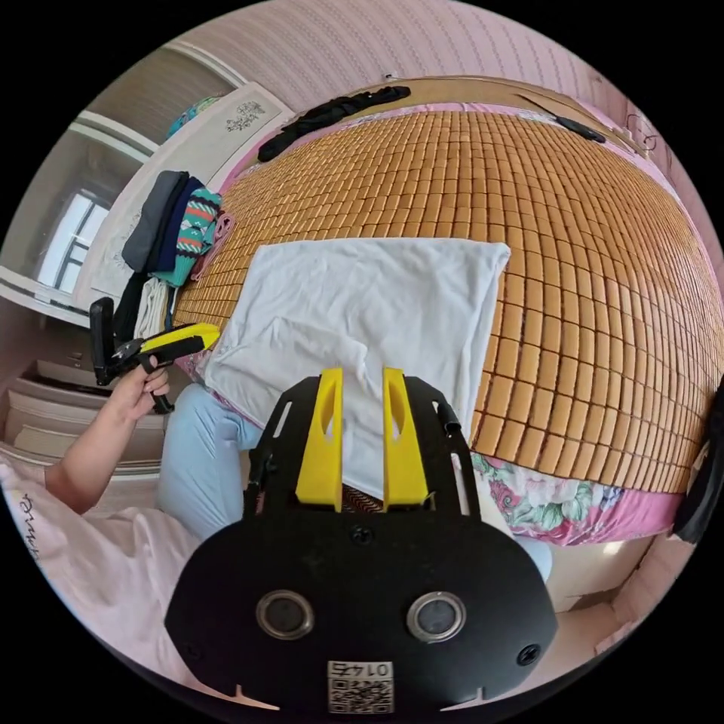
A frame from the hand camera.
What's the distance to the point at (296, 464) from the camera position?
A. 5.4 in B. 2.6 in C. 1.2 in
B

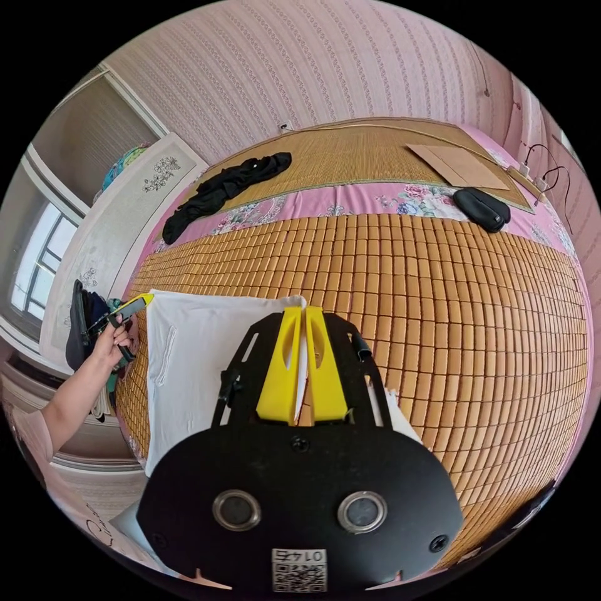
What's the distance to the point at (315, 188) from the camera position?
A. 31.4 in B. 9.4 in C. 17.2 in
C

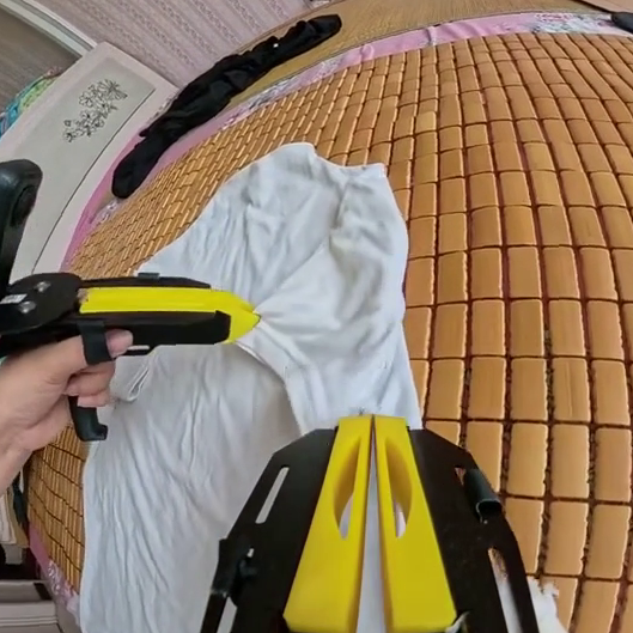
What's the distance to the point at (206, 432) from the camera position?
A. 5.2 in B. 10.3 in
B

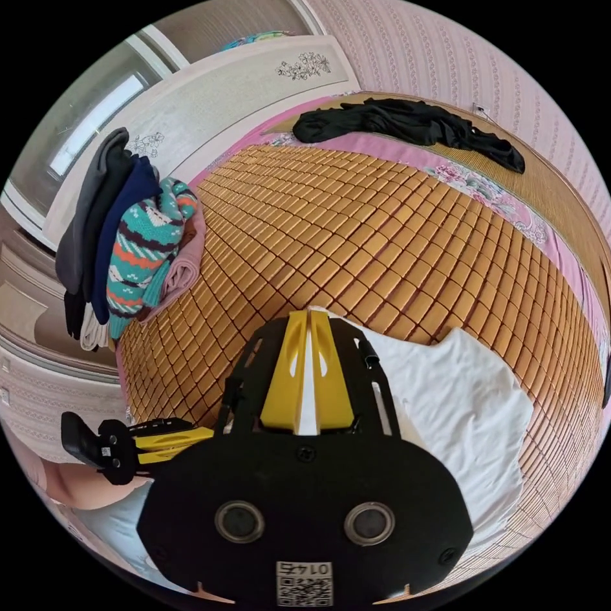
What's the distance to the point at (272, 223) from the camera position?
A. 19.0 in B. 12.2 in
B

